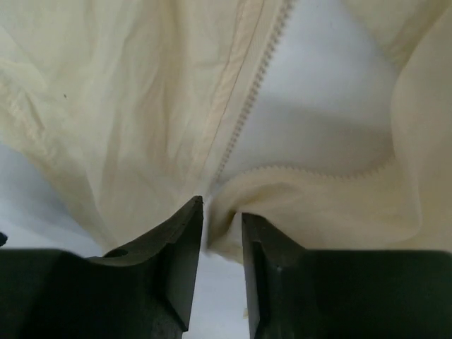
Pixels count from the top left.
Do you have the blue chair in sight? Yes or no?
no
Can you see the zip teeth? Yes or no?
yes
